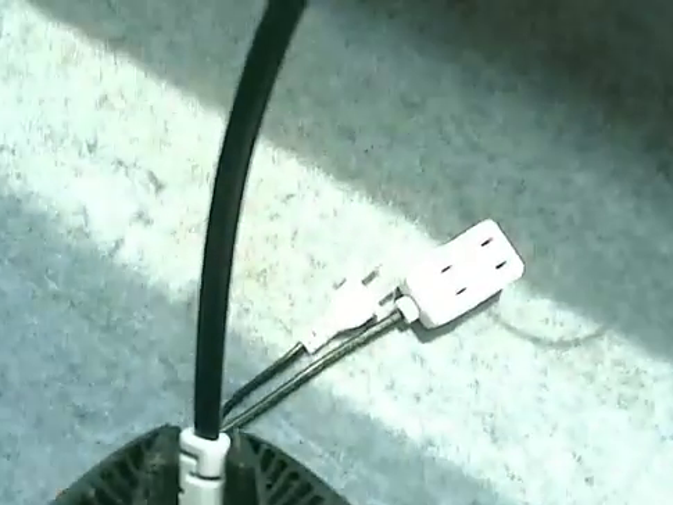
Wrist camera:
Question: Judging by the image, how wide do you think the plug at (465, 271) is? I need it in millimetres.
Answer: I'd say 31 mm.

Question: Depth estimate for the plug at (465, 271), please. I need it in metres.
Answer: Roughly 0.283 m from the viewpoint.

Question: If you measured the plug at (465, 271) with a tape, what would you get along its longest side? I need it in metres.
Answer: 0.057 m, roughly.

